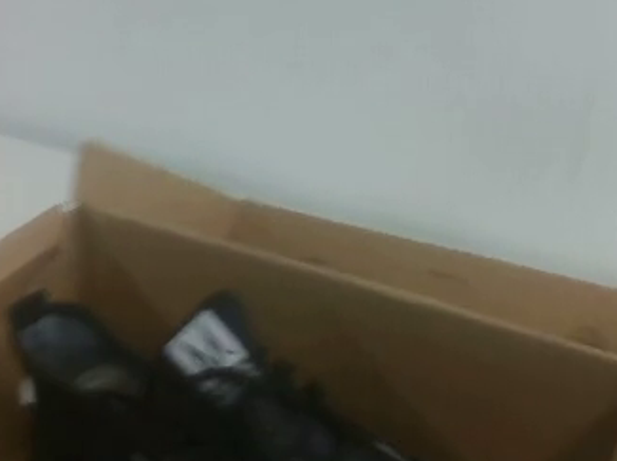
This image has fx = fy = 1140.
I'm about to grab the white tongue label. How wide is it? 2.6 cm.
